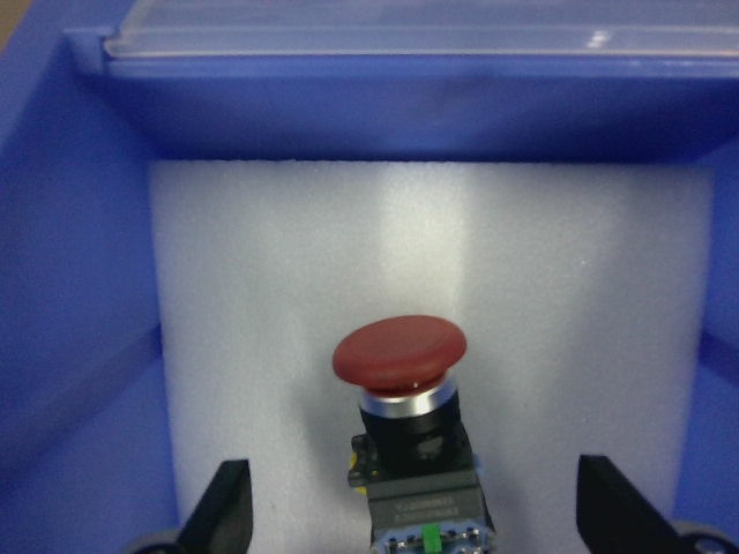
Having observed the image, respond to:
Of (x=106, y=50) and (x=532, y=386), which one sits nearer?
(x=106, y=50)

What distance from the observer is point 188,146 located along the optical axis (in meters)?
0.164

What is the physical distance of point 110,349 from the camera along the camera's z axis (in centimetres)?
14.9

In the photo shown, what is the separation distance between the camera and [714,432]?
0.545 feet

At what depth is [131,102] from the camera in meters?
0.139

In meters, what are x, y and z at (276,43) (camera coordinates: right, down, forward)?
(-0.022, -0.055, 0.126)

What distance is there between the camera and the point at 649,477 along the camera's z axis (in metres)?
0.185

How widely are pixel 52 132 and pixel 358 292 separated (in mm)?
95

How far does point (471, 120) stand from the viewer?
147mm

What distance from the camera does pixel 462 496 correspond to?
156 millimetres

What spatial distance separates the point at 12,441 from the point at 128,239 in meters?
0.064

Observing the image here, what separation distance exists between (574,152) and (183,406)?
0.153 m

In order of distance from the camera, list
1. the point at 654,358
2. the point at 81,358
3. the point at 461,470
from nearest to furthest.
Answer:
1. the point at 81,358
2. the point at 461,470
3. the point at 654,358

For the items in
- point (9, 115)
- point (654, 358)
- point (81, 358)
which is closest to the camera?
point (9, 115)

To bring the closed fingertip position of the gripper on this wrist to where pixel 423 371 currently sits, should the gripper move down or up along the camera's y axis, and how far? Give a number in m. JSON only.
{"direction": "up", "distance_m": 0.031}

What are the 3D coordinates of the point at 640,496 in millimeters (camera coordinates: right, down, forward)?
(61, 50, 121)

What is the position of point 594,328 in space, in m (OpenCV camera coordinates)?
(0.072, 0.017, 0.175)

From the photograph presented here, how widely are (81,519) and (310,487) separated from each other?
0.076m

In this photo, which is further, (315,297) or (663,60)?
(315,297)

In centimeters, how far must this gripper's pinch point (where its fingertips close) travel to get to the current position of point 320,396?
4.1

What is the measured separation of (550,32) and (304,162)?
79mm

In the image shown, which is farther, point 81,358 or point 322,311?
point 322,311

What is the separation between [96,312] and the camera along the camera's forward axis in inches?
5.57

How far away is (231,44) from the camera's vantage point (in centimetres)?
12.6

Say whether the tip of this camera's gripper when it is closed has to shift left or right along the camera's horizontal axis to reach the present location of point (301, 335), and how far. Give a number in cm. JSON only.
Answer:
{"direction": "left", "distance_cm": 3.5}

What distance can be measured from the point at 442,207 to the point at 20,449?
0.127 m

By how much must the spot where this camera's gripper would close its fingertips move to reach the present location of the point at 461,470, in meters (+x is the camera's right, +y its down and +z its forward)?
(0.014, -0.002, -0.005)
